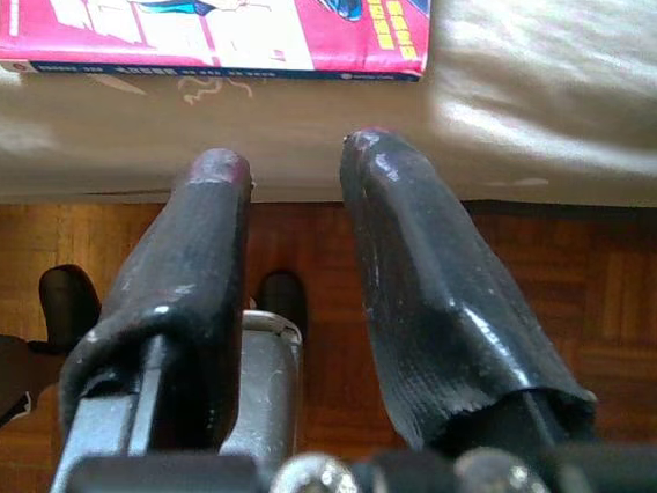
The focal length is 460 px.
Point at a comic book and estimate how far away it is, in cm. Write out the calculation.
Location: (314, 7)
Endpoints: (0, 8), (429, 8)
Size in the image = 429 − 0 = 429 px
Real size ≈ 21.9 cm
Distance = focal length × real size ÷ size in the image = 460 × 21.9 ÷ 429 = 23.5 cm
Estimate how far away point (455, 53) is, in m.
0.23
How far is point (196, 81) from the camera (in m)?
0.24
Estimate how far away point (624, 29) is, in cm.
22.3
